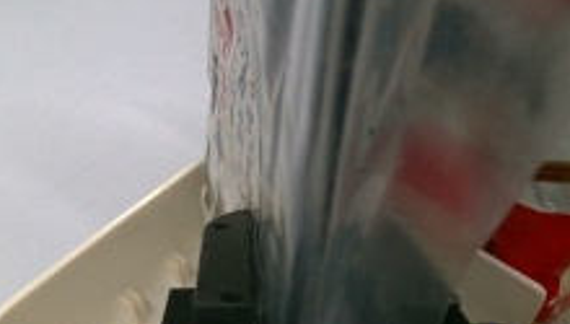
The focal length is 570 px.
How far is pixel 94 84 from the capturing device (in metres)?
0.346

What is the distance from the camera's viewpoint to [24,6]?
407 millimetres

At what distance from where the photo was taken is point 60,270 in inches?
7.30

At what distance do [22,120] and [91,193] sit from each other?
7.6 centimetres

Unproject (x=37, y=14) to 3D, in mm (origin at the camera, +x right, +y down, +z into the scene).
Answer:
(-176, -104, 400)

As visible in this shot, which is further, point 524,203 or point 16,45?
point 16,45

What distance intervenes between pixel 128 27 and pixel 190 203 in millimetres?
209

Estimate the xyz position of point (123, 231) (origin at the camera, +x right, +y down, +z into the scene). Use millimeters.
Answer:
(-60, 26, 204)

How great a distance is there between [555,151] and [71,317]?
166 mm

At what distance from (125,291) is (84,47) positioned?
21.4cm

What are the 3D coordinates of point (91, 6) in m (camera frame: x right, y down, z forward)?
(-0.140, -0.112, 0.410)

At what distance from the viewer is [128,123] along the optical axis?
12.68 inches

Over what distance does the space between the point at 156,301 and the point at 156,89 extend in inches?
6.15

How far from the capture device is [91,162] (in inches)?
11.73

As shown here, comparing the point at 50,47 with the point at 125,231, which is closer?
the point at 125,231

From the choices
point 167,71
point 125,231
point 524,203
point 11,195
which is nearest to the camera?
point 524,203

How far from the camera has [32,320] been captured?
0.182 metres

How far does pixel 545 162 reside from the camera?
0.156 metres

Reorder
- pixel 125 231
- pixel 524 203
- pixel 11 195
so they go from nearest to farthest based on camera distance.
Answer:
pixel 524 203
pixel 125 231
pixel 11 195

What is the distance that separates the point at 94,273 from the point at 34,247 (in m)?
0.073

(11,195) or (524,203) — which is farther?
(11,195)

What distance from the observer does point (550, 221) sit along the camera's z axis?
0.166m

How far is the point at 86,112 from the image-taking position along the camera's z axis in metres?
0.327
